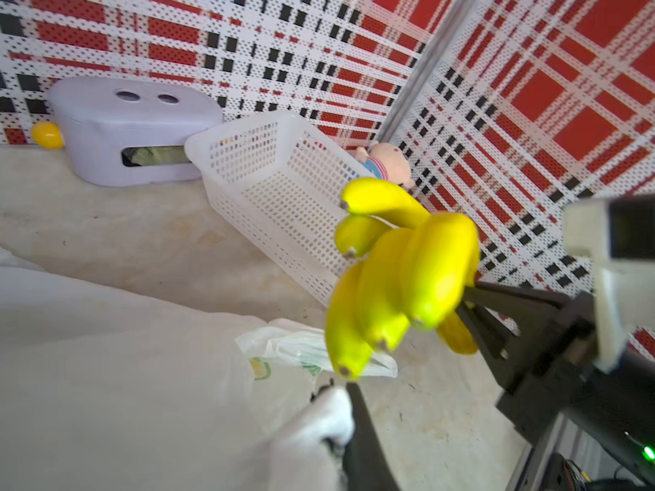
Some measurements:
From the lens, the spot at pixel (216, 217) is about 0.463 metres away.
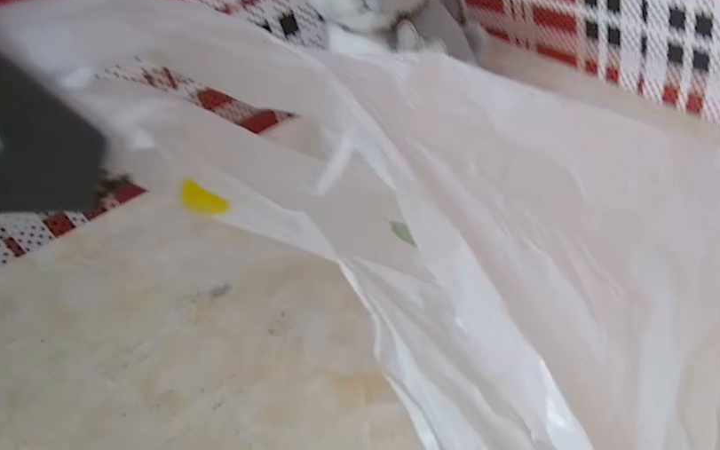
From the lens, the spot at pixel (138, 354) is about 0.515 metres away.
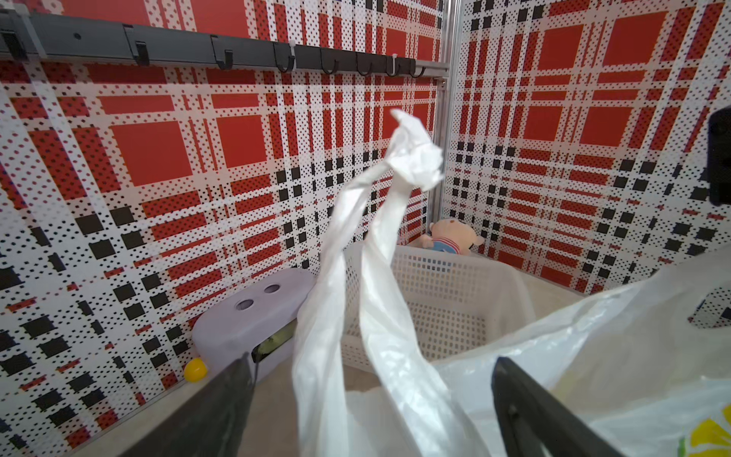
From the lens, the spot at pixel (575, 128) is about 0.569 metres away.
